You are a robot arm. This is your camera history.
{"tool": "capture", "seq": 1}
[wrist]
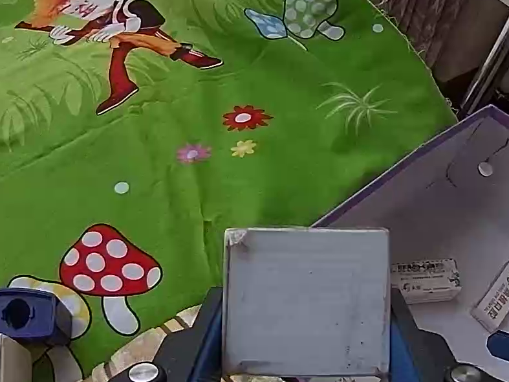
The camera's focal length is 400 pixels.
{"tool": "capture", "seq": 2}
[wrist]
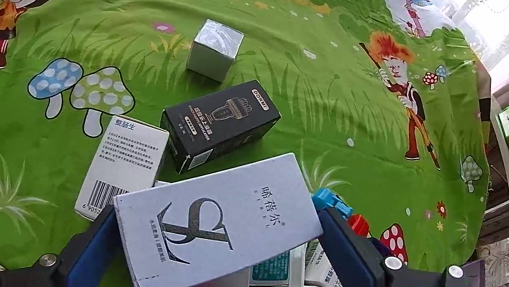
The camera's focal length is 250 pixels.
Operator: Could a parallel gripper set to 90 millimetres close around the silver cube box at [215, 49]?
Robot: Yes
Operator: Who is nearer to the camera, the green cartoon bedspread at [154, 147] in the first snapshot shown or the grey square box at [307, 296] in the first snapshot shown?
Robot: I'd say the grey square box.
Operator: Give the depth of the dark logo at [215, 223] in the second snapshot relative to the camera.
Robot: 94 millimetres or so.
